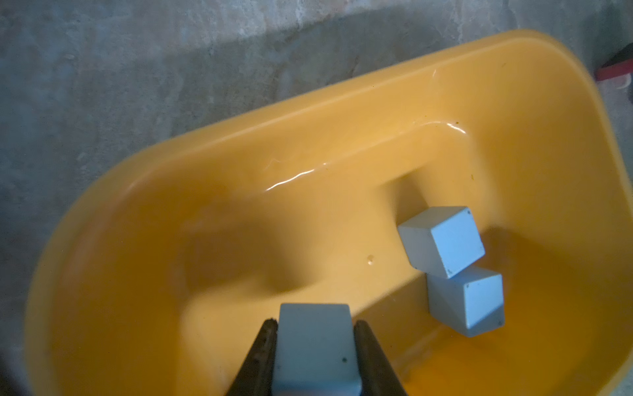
range to the point at [488, 85] (centimeters): 13.2
farther item, the point at [223, 211] vs the point at [382, 84]: point at [223, 211]
closer to camera (the point at [467, 53] vs the point at [249, 59]): point at [467, 53]
the point at [224, 283] depth estimate (centimeters): 12.6
